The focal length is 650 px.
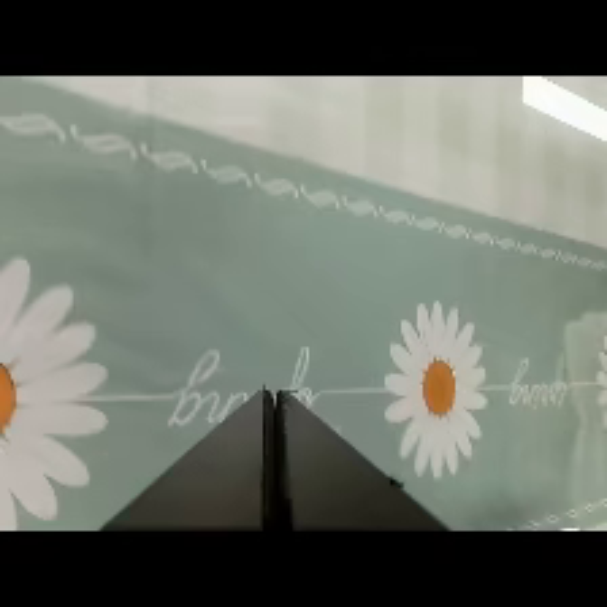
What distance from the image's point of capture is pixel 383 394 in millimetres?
423

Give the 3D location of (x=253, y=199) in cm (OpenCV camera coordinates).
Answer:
(-1.6, -6.4, 36.1)

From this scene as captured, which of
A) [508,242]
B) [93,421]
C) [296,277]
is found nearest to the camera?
[93,421]

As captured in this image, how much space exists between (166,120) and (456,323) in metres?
0.26

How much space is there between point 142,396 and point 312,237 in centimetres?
14.4

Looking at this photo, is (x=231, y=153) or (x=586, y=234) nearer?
(x=231, y=153)

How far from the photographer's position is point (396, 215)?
0.44 meters

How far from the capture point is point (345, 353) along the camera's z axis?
40.2cm

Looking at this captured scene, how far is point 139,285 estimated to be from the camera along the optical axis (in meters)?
0.31

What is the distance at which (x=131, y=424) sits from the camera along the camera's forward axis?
30.8 cm

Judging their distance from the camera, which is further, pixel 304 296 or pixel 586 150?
pixel 586 150

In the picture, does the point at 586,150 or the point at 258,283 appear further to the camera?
the point at 586,150

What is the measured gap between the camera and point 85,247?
0.973 feet

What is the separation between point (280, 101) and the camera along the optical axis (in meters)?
0.38

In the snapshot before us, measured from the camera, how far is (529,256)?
0.55 meters

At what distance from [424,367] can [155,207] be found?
0.23 metres

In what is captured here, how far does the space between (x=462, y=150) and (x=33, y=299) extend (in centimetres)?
34.3

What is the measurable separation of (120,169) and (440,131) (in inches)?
10.28

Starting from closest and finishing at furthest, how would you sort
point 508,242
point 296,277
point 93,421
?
point 93,421 → point 296,277 → point 508,242

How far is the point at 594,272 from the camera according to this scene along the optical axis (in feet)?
2.06

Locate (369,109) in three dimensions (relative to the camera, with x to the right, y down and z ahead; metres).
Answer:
(0.057, -0.134, 0.426)

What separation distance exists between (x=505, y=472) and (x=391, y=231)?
0.22m

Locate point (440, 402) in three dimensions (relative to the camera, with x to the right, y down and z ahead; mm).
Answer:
(112, 63, 462)
